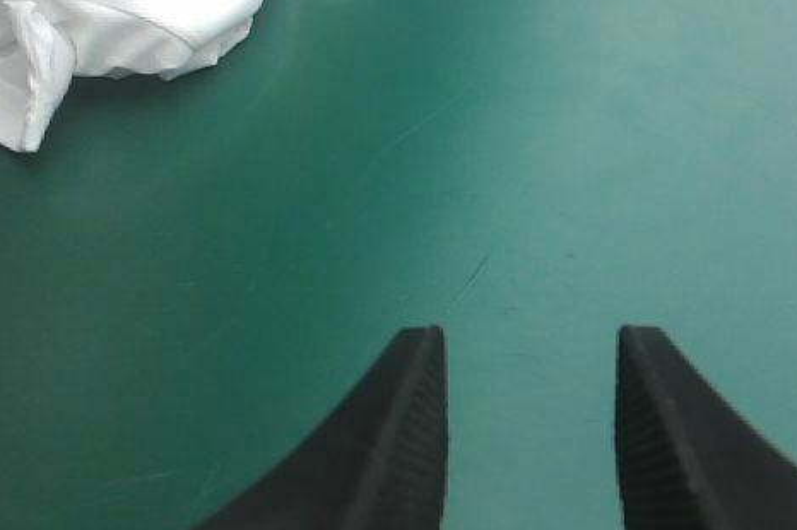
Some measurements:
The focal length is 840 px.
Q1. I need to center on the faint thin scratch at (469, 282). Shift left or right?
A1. Going by the photo, left.

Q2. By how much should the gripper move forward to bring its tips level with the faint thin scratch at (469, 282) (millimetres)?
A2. Around 198 mm to go.

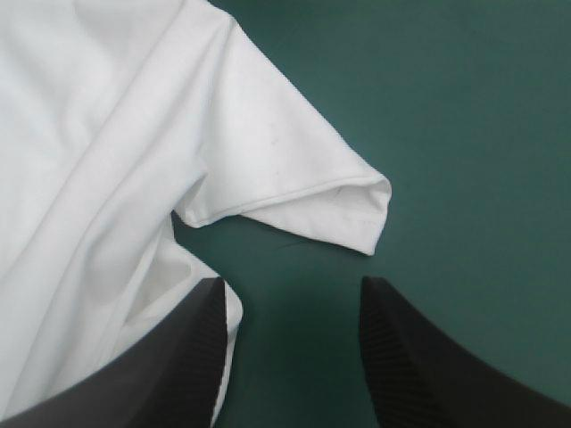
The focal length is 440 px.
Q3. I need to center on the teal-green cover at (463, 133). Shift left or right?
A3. Going by the photo, right.

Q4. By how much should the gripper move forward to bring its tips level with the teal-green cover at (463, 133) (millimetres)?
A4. Around 126 mm to go.

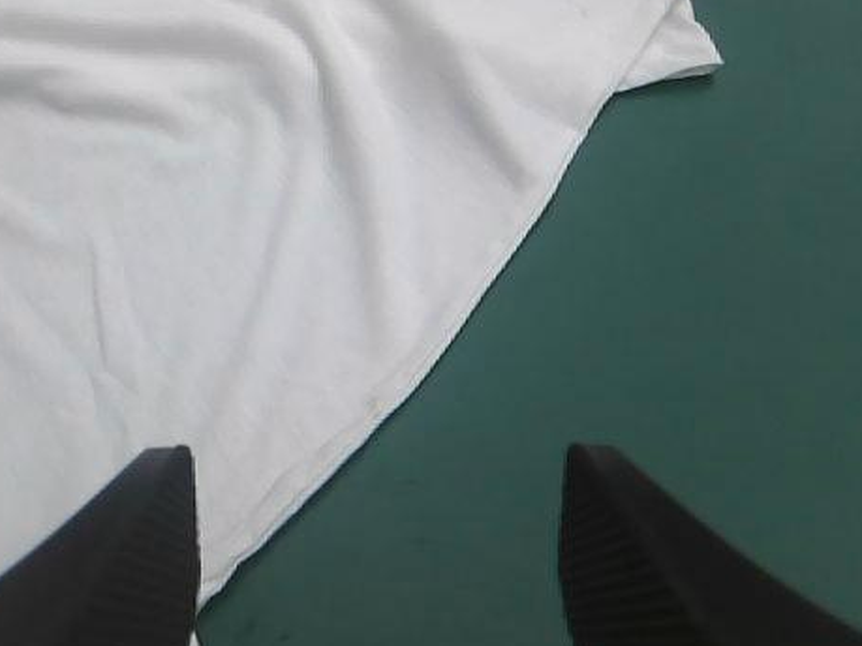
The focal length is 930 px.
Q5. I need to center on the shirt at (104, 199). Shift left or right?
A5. Going by the photo, left.

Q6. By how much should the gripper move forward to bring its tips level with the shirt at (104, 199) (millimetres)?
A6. Around 291 mm to go.

